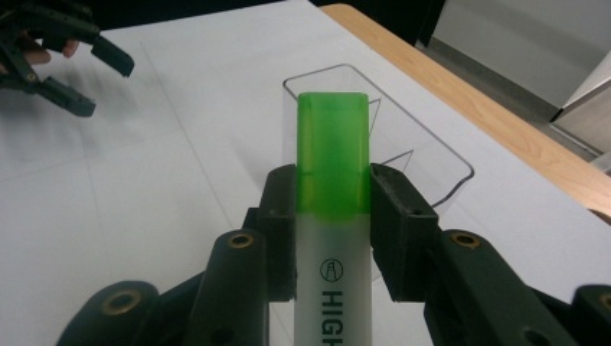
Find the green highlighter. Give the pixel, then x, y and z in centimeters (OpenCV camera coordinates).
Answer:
[332, 154], at (0.8, -0.5, 9.3)

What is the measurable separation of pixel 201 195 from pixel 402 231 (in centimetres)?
23.5

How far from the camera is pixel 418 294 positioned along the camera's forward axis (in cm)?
7.7

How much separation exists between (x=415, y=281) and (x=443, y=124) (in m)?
0.33

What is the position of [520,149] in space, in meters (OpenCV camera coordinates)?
(0.255, -0.028, 0.368)

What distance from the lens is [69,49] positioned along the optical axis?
1.016 feet

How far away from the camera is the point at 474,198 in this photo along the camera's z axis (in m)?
0.30

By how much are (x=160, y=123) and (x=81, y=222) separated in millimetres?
126

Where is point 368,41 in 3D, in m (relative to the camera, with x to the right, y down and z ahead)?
(0.105, -0.219, 0.519)

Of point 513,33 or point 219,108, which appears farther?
point 513,33

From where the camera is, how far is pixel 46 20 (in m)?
0.28

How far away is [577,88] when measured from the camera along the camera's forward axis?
1327 millimetres

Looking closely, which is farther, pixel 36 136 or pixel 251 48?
pixel 251 48

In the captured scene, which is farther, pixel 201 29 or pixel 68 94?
pixel 201 29

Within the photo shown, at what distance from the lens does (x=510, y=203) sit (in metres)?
0.30

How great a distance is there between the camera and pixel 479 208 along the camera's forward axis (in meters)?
0.29

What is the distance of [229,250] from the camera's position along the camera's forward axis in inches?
2.66

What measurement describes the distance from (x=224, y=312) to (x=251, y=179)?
0.24 m
